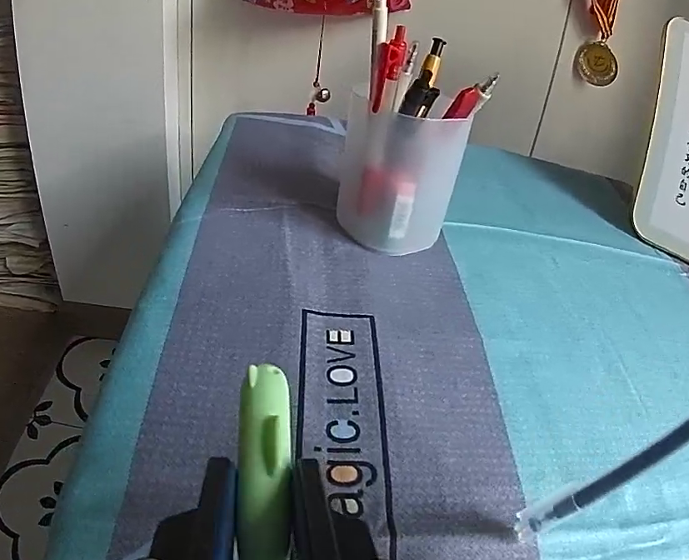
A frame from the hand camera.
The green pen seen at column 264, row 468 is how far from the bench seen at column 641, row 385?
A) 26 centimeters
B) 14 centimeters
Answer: A) 26 centimeters
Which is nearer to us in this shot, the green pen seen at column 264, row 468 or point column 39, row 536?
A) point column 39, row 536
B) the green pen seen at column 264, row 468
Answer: B) the green pen seen at column 264, row 468
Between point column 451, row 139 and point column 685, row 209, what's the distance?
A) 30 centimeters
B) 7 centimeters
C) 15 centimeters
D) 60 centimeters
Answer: A) 30 centimeters
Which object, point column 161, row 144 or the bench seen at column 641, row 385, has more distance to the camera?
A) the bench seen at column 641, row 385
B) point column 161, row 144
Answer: B) point column 161, row 144
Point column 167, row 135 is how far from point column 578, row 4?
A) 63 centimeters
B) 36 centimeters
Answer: A) 63 centimeters
